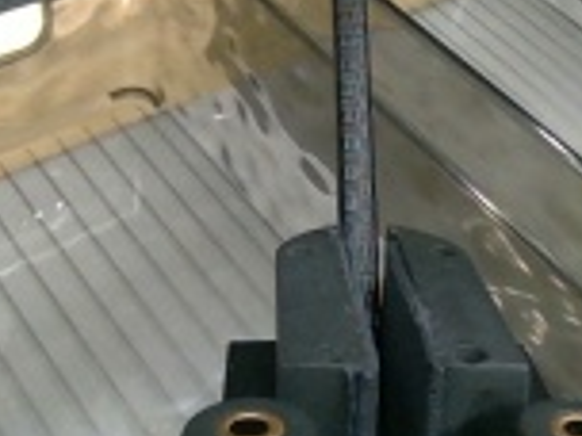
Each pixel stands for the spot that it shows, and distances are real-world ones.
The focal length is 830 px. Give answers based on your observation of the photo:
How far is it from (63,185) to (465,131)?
0.414 ft

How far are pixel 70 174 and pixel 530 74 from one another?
7.22 inches

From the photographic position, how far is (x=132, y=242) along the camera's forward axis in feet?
0.826

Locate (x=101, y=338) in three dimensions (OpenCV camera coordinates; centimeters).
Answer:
(-5.3, 3.4, 23.1)

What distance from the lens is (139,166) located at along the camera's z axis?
0.890ft

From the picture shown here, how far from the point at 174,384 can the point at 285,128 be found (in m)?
0.077

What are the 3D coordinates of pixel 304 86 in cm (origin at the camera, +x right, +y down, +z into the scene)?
(0.4, -3.4, 21.9)

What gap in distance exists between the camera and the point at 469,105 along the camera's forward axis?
21.2 cm

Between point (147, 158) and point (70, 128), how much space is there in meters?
0.028

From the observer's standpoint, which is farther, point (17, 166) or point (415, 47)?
point (17, 166)

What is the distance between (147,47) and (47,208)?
63 mm

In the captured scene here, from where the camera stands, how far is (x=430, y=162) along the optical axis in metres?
0.191

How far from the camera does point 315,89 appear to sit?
215mm

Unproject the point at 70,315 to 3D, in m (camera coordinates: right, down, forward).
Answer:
(-0.062, 0.028, 0.234)

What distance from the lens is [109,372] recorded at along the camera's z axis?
0.737 ft

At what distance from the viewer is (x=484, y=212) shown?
0.602ft

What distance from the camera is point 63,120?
0.905 feet

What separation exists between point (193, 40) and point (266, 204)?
0.055 metres

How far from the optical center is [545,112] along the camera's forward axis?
320 mm
